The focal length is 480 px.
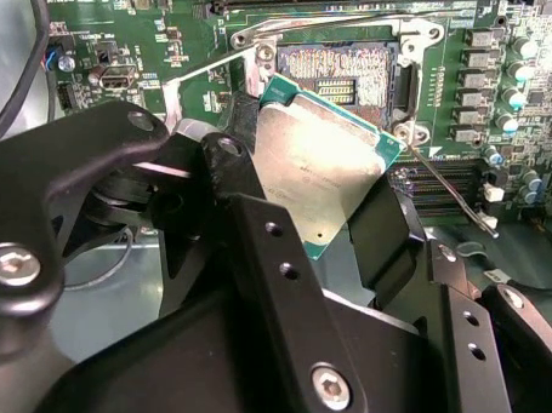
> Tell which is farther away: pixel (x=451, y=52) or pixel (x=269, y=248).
pixel (x=451, y=52)
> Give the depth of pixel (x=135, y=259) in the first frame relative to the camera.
11 inches
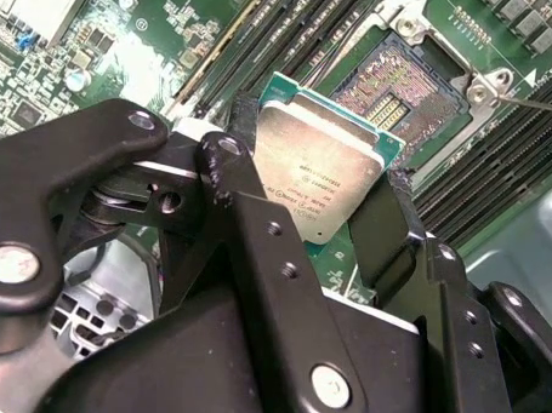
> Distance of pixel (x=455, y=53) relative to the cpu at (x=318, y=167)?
4 inches
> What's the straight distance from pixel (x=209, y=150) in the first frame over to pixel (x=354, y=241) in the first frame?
2 inches
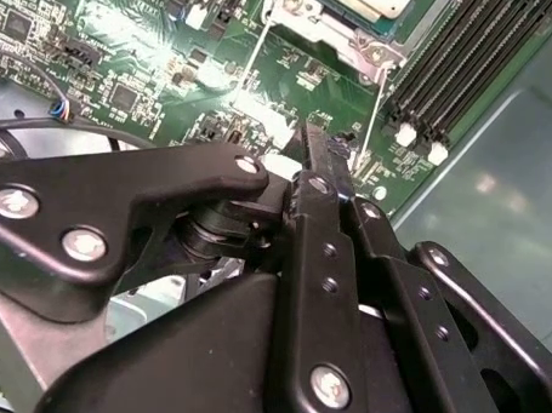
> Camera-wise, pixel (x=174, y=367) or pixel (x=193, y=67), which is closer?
pixel (x=174, y=367)
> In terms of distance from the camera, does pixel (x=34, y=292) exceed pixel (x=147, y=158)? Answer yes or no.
no
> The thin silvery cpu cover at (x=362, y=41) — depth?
9 inches
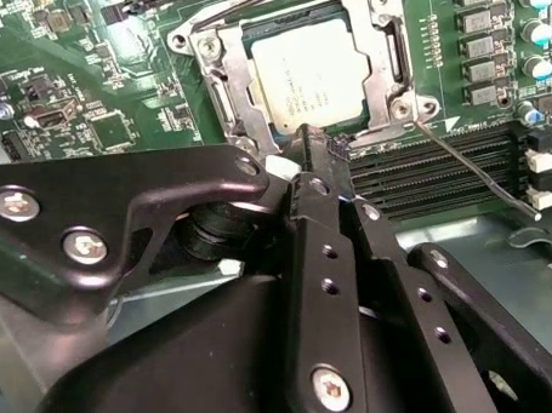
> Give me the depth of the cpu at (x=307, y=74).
8 inches
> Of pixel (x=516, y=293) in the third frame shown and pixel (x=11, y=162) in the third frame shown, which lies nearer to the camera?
pixel (x=11, y=162) in the third frame shown
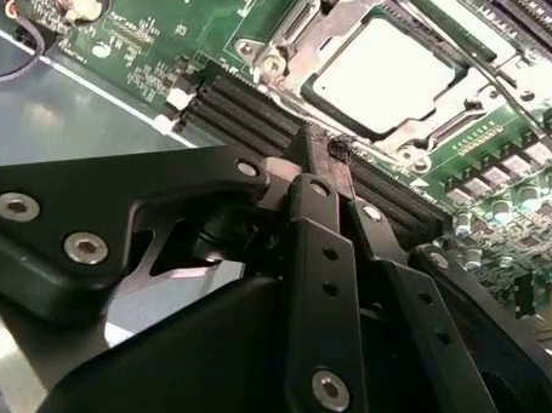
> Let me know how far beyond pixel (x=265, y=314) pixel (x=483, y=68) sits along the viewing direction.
3 inches
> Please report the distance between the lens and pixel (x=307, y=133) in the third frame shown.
6 inches
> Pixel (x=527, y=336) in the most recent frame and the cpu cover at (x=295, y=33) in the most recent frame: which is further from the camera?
the cpu cover at (x=295, y=33) in the most recent frame
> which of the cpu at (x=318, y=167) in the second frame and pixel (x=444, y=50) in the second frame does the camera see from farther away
pixel (x=444, y=50) in the second frame
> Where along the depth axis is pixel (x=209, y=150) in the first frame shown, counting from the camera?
5 inches
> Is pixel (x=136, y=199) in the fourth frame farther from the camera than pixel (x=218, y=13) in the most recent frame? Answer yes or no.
no
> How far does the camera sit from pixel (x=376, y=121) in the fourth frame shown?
8 inches
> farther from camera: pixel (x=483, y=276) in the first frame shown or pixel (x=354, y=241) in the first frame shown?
pixel (x=483, y=276) in the first frame shown
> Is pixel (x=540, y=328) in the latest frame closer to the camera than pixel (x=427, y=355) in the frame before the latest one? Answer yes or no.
no
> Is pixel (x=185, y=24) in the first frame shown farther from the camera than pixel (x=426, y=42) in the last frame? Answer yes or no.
yes
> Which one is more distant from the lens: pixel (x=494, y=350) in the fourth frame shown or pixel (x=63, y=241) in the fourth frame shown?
pixel (x=494, y=350) in the fourth frame shown
